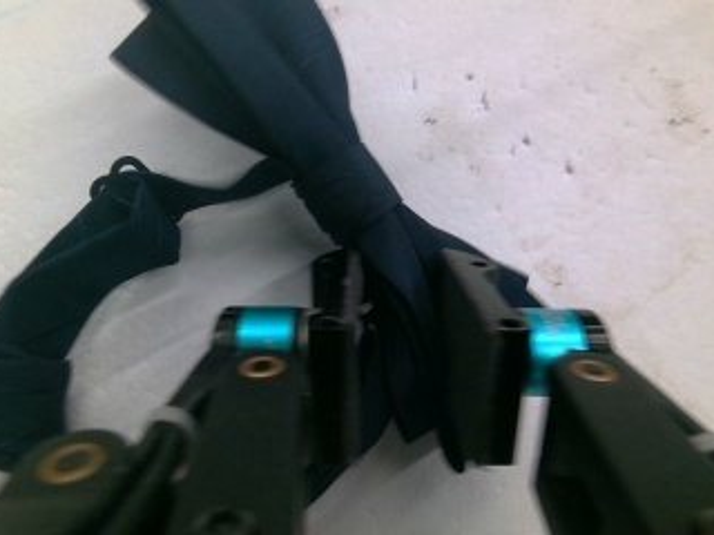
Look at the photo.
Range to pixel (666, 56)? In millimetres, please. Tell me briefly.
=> Somewhere near 151 mm.
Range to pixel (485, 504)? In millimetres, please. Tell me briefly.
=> Somewhere near 108 mm.
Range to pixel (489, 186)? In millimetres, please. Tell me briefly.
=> Somewhere near 132 mm.
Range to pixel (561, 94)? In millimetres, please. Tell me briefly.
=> Somewhere near 143 mm.
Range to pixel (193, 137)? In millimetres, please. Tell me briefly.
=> Somewhere near 128 mm.
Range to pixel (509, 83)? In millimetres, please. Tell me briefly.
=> Somewhere near 143 mm.
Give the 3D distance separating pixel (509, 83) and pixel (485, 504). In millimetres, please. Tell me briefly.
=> Best guess: 114 mm.
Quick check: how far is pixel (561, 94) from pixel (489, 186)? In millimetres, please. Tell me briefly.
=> Best guess: 40 mm.
